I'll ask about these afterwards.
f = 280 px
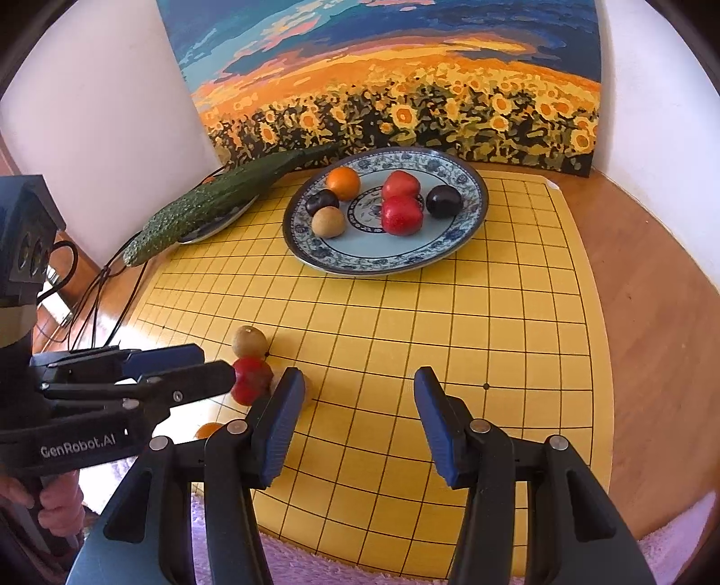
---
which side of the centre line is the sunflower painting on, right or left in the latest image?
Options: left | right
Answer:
right
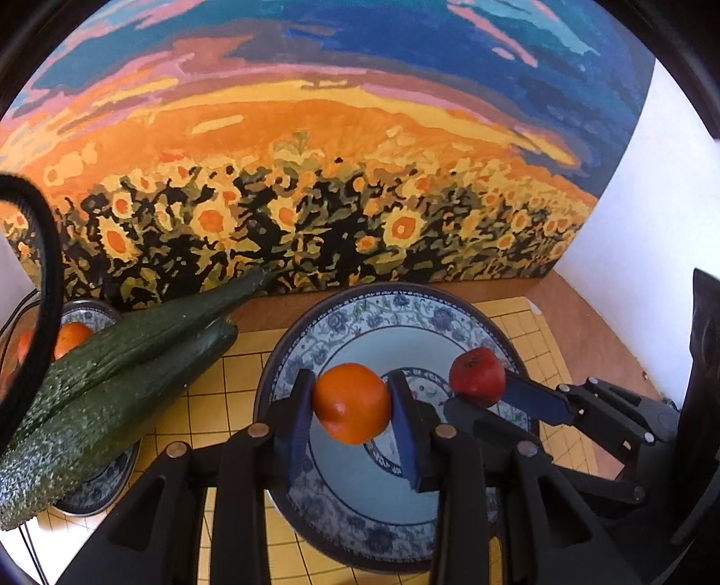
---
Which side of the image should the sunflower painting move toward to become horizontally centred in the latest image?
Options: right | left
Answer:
right
